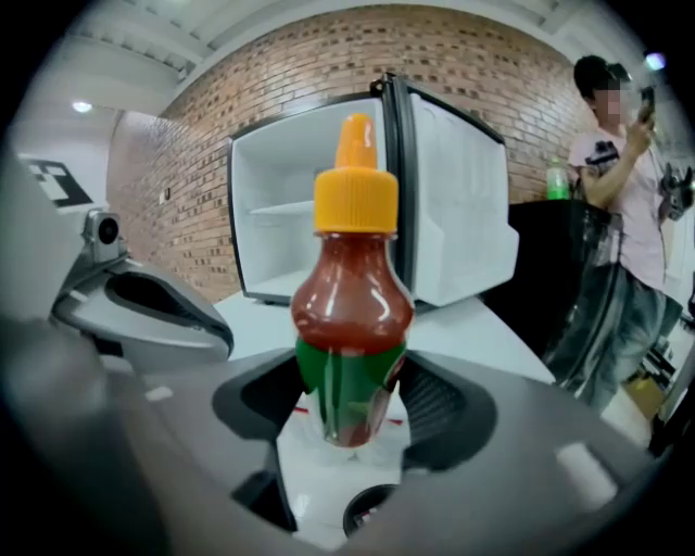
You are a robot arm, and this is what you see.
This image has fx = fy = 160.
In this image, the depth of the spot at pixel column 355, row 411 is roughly 2.6 inches.
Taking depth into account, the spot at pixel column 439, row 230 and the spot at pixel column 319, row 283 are 9.2 inches apart.
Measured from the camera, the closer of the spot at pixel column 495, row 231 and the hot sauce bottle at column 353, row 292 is the hot sauce bottle at column 353, row 292.
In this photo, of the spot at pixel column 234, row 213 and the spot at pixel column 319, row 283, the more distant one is the spot at pixel column 234, row 213.
